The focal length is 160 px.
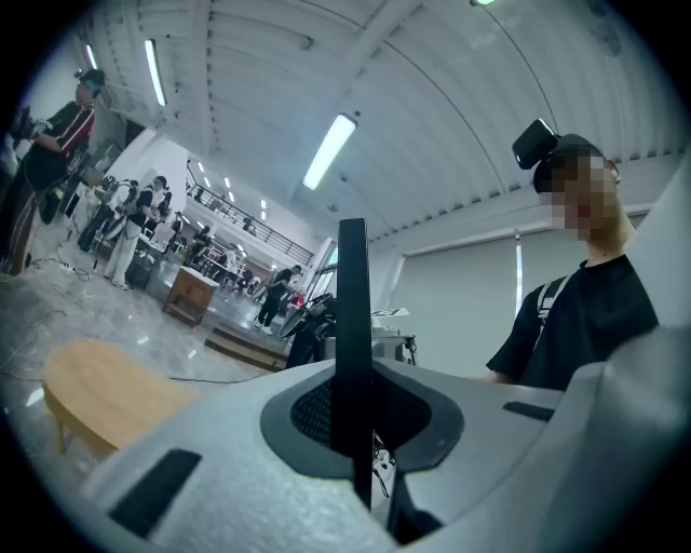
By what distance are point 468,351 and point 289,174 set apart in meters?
3.522

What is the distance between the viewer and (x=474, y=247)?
1.792 meters

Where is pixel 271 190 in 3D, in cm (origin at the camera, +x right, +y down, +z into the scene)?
(-156.1, -172.1, 282.4)

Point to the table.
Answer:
[98, 390]

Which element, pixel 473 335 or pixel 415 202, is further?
pixel 415 202

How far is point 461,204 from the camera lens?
1736 millimetres

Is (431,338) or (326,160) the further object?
(431,338)

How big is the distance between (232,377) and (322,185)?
295.4 cm

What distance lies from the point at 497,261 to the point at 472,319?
28.15 inches

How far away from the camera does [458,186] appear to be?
1.535m

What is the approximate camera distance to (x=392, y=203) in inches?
89.46

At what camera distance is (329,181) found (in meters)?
2.333

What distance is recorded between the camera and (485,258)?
161.3 centimetres

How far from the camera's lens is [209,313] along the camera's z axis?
7.417 ft

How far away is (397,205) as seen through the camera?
2.279 m

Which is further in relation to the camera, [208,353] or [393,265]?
[393,265]

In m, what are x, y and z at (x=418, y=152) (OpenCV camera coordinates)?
(0.710, -1.310, 1.396)

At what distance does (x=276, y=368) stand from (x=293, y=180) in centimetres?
289.6
